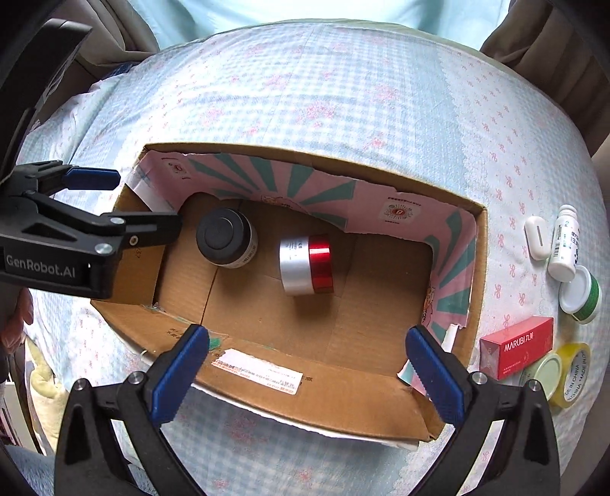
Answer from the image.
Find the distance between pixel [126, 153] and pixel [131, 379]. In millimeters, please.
About 458 millimeters, straight-line.
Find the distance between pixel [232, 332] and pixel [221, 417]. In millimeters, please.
About 105 millimeters, straight-line.
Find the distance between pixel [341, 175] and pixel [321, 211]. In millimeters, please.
About 63 millimeters, straight-line.
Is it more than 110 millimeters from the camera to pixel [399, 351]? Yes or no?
Yes
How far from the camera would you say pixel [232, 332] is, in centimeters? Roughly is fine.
23 centimeters from the camera.
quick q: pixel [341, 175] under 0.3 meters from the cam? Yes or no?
Yes
